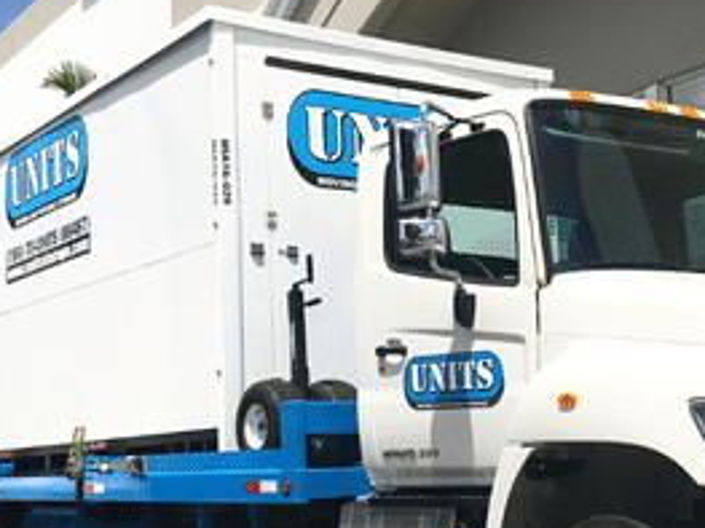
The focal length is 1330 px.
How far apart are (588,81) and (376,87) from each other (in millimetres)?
9524

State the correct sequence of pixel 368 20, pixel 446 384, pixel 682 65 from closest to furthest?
pixel 446 384 → pixel 682 65 → pixel 368 20

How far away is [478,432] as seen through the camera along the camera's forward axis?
6.02m

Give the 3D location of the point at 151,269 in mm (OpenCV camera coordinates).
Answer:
(-1212, 35, 8127)

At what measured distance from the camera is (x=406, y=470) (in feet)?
21.2

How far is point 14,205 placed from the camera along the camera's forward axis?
33.4ft

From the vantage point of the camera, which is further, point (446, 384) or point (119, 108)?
point (119, 108)

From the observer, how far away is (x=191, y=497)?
7400 millimetres

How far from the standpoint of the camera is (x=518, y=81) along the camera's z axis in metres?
8.85

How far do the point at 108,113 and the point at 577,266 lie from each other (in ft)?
13.2

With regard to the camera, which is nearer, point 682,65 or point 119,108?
point 119,108

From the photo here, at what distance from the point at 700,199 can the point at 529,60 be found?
12.3 m

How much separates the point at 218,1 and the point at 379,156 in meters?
17.1

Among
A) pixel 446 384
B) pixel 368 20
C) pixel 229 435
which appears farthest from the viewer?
pixel 368 20

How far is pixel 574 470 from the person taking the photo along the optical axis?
5.70m

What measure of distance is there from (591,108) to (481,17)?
13.4m

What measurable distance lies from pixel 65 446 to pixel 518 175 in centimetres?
459

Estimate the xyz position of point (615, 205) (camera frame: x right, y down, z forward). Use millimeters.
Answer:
(1189, -266, 6006)

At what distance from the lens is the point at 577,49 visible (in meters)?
17.3

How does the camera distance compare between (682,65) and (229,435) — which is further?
(682,65)

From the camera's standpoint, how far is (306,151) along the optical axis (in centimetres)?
780

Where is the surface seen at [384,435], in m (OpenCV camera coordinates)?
(0.16, 0.85, 6.55)

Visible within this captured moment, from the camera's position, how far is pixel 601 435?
5.21m
